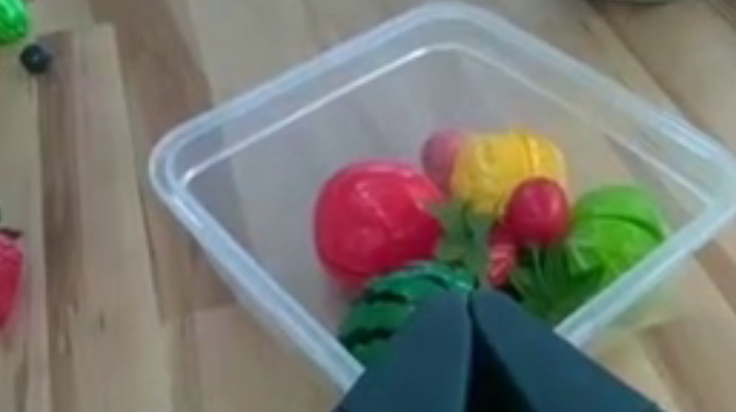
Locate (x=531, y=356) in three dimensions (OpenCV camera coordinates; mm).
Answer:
(15, 14, 86)

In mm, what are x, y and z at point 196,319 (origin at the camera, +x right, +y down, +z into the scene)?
(-69, 45, 382)

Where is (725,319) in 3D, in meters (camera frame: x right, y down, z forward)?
(0.143, 0.045, 0.372)

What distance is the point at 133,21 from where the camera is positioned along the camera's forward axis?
53.8cm

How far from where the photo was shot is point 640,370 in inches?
14.01

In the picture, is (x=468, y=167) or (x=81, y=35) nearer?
(x=468, y=167)

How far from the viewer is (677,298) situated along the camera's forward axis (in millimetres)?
380

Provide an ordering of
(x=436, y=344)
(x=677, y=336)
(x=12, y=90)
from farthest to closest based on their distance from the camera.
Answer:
(x=12, y=90) → (x=677, y=336) → (x=436, y=344)

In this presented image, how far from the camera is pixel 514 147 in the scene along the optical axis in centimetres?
37.5

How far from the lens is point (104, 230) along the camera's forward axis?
0.420 m

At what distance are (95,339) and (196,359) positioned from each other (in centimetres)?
4.3

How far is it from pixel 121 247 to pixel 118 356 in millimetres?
58

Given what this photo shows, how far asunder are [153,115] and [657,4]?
0.959 feet

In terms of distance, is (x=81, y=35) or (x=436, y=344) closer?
(x=436, y=344)

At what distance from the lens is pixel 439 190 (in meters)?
0.388

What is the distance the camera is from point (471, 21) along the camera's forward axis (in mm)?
414

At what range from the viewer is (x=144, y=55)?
0.514 m

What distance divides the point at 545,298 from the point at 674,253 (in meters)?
0.051

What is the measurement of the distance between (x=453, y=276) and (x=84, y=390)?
0.150 meters

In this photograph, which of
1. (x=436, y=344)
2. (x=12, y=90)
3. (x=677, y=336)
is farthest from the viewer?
(x=12, y=90)

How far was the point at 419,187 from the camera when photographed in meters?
0.370

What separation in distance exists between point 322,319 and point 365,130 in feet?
0.392
